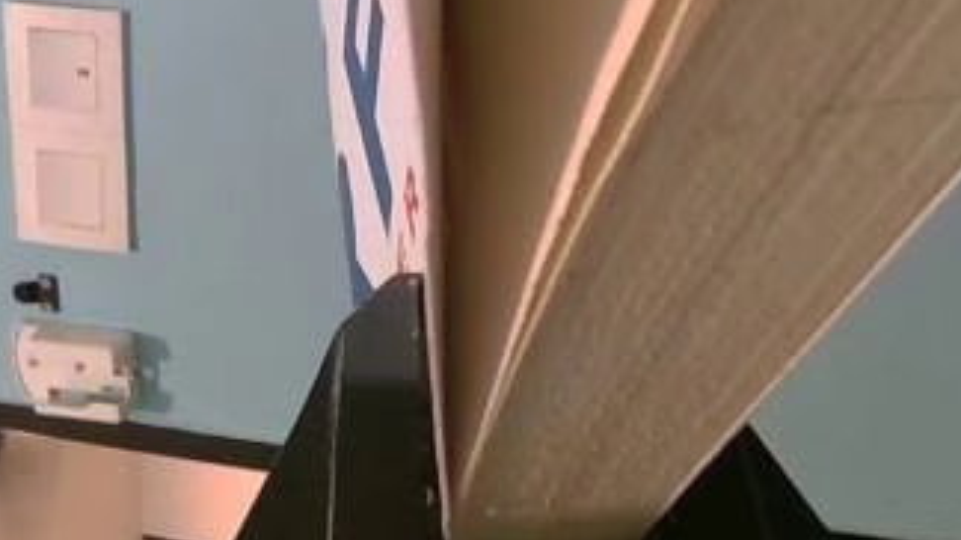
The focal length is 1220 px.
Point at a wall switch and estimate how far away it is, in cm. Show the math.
Pixel: (72, 126)
Edges: (64, 8), (73, 248)
Size in pixels = sqrt((73 - 64)^2 + (248 - 8)^2) = 240 px
Physical size ≈ 15.2 cm
Depth = focal length * physical size / size in pixels = 1220 * 15.2 / 240 = 77.3 cm
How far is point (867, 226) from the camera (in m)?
0.058
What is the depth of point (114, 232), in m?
0.766
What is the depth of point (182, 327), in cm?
77.2
